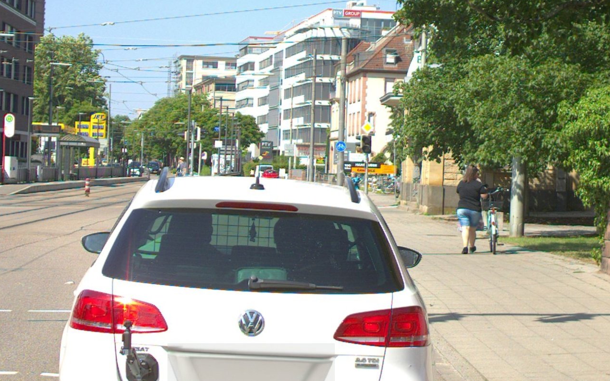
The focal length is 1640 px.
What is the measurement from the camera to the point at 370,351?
22.2 ft

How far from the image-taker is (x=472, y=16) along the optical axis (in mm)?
28236

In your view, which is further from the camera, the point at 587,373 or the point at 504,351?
the point at 504,351

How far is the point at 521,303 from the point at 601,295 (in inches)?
62.6

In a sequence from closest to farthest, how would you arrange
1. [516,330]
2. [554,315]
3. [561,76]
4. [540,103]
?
[516,330]
[554,315]
[561,76]
[540,103]

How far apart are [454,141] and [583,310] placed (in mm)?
34826

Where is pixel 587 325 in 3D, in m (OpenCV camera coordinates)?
(2.79, 1.33, 16.21)

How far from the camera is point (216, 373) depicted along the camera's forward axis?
679 centimetres

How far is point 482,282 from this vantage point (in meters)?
21.2

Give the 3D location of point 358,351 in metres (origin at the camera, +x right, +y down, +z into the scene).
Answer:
(0.22, 0.66, 6.78)

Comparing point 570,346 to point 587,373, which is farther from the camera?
point 570,346

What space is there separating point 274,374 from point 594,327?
9917 millimetres

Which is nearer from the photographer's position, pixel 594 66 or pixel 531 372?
pixel 531 372

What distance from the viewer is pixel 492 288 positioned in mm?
20282

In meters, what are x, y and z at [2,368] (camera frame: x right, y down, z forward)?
(-2.15, 1.26, 11.67)

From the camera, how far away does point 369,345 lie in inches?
267

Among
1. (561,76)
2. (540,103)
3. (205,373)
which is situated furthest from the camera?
(540,103)

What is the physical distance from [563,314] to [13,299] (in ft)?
19.2

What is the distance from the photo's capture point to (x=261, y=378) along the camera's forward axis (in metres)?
6.83

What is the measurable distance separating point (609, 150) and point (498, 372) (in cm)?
924

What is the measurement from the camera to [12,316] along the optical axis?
15412 mm

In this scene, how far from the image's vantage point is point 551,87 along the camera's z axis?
39.1 metres

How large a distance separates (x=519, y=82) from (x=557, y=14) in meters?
10.8
